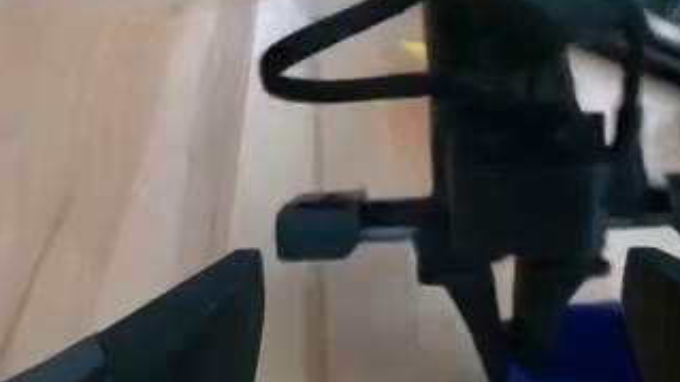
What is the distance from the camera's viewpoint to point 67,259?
274 millimetres

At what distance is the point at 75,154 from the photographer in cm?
31.1

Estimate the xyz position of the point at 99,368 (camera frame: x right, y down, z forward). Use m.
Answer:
(-0.023, 0.017, 0.069)

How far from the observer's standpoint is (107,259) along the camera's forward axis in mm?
281

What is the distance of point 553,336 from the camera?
26.6cm

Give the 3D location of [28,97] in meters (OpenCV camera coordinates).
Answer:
(-0.144, -0.044, 0.325)

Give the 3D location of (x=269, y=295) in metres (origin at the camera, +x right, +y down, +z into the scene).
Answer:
(-0.030, 0.044, 0.300)

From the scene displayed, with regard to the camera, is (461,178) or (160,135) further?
(160,135)

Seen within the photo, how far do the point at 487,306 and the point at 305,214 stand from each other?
0.257ft

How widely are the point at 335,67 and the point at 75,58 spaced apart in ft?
0.533

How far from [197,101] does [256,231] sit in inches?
3.53

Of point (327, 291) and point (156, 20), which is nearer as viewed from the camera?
point (327, 291)

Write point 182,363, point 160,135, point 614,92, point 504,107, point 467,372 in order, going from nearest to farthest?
point 182,363 → point 504,107 → point 467,372 → point 160,135 → point 614,92

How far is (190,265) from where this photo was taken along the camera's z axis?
0.294 meters

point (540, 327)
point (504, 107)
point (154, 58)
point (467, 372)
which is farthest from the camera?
point (154, 58)

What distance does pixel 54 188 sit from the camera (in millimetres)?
294

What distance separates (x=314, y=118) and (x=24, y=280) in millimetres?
188

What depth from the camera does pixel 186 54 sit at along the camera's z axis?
39.5 centimetres

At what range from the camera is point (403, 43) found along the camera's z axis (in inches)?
19.98

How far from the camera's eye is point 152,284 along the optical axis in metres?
0.280

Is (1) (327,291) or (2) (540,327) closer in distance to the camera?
(2) (540,327)

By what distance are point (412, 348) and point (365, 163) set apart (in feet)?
0.391

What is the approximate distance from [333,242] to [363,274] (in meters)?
0.080
